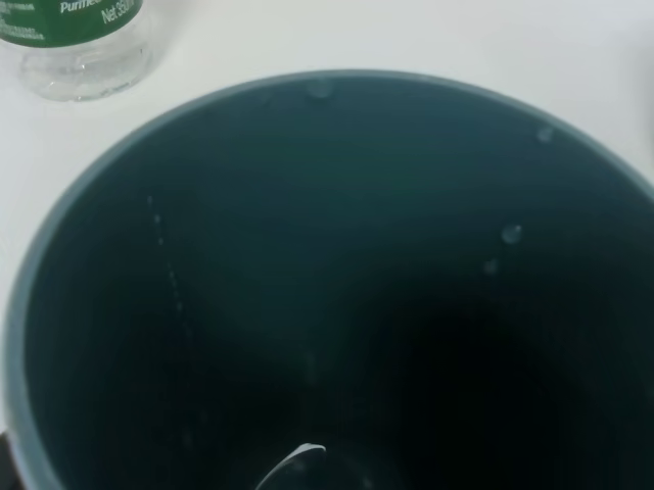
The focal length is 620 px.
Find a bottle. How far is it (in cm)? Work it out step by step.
Pixel: (59, 60)
Edges: (16, 50), (150, 50)
Size in pixels = 150 - 16 = 134 px
Real size ≈ 5.1 cm
Depth = focal length × real size / size in pixels = 620 × 5.1 / 134 = 23.6 cm
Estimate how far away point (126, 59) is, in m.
0.251
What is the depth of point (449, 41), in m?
0.292
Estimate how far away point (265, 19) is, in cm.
29.6
